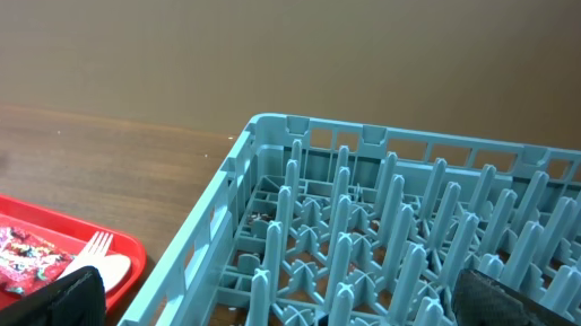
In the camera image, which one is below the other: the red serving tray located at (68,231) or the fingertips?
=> The fingertips.
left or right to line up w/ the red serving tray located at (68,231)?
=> Left.
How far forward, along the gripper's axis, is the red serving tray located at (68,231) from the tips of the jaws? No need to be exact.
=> About 0.23 metres.
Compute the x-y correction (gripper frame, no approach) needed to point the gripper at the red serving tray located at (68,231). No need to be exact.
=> 0.22 metres left, 0.16 metres down.
